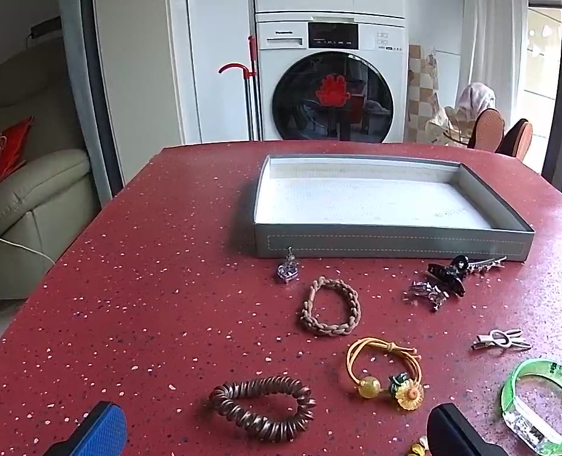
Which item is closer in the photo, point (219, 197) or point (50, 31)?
point (219, 197)

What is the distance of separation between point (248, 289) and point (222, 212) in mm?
158

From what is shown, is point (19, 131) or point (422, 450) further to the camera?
point (19, 131)

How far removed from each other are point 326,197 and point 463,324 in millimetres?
242

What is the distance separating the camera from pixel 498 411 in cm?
17.9

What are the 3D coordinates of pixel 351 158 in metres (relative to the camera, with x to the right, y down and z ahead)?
(0.099, -0.101, 0.500)

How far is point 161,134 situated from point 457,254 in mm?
1110

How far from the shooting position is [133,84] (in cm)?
110.1

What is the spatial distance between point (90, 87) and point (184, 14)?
1.520ft

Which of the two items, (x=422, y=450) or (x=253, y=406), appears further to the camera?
(x=253, y=406)

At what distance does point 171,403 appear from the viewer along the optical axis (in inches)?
7.86

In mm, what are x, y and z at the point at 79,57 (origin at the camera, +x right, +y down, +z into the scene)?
(-689, -642, 1031)

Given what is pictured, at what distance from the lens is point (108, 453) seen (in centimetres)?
8.2

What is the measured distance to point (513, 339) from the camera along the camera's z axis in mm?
229

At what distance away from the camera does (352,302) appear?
0.27 metres

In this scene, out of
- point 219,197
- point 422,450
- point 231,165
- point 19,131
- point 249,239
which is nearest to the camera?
point 422,450

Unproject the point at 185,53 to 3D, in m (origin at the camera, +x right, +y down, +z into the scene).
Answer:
(-0.356, -0.690, 1.241)

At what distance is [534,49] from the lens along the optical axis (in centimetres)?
109.9

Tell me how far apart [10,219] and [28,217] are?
5.8 cm

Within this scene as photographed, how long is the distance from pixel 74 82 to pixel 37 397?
4.057ft

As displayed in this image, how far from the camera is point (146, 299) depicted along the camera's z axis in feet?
0.96

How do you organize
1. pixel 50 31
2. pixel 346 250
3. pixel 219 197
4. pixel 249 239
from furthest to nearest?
pixel 50 31 → pixel 219 197 → pixel 249 239 → pixel 346 250

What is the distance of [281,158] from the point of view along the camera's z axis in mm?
504
